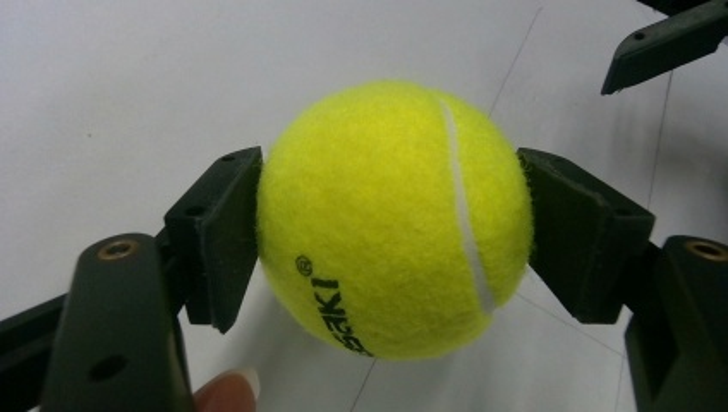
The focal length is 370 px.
Input: For a 14 centimeters opening, is the tennis ball narrow enough?
Output: Yes.
Input: The tennis ball — depth, in centimetres? Number only.
Output: 7
